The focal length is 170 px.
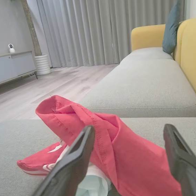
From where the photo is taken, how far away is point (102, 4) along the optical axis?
3.65 metres

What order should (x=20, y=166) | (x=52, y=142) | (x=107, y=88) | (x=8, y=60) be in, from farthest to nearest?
(x=8, y=60) → (x=107, y=88) → (x=52, y=142) → (x=20, y=166)

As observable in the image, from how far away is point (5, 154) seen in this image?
0.43 m

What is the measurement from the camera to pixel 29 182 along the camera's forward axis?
318 millimetres

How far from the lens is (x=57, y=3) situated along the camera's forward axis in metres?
3.94

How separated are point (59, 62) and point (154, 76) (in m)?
3.73

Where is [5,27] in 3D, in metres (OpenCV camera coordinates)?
(-1.518, -1.172, 3.243)

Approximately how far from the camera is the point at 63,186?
6.8 cm

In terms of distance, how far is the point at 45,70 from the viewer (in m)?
3.70

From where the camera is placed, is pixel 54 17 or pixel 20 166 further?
pixel 54 17

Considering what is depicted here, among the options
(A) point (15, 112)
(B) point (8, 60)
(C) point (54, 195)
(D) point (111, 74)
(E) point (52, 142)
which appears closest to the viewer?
(C) point (54, 195)

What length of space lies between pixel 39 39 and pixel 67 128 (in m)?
4.13

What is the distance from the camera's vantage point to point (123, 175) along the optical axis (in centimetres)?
21.4

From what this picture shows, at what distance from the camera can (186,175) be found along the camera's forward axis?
0.219 feet

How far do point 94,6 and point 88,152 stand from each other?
407.6 cm

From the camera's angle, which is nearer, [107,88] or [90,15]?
[107,88]

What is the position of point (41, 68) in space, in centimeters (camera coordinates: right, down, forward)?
(-107.4, -56.0, 363.6)

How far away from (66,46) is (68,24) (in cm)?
46.5

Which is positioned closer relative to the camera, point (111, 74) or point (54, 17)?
point (111, 74)

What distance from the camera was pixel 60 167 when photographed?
0.08m

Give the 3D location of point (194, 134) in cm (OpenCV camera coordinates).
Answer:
(21.7, 8.3, 35.3)

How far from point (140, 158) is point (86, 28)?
4.03 metres

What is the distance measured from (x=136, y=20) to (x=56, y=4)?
1.73 metres
